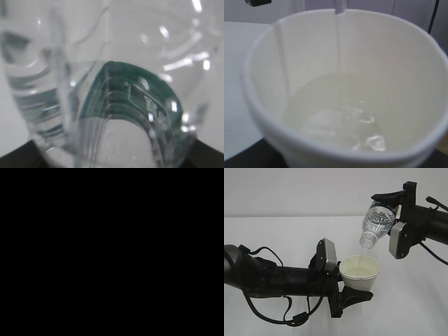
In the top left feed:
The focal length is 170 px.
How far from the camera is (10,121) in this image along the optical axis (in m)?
0.371

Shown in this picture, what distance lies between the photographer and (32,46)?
31.8cm

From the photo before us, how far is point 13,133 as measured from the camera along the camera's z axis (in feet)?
1.265

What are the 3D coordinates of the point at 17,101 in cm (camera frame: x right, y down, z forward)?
(-20.7, 5.2, 37.4)

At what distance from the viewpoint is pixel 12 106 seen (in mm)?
376

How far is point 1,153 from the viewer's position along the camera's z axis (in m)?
0.348

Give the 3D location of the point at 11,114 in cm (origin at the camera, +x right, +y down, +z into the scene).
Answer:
(-21.9, 8.0, 37.4)

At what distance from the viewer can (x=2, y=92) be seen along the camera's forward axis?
0.344 meters

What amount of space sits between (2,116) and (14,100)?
0.042 metres

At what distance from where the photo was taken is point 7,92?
0.357m

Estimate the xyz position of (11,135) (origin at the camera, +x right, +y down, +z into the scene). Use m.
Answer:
(-0.221, 0.125, 0.377)

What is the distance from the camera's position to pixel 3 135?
1.161 ft
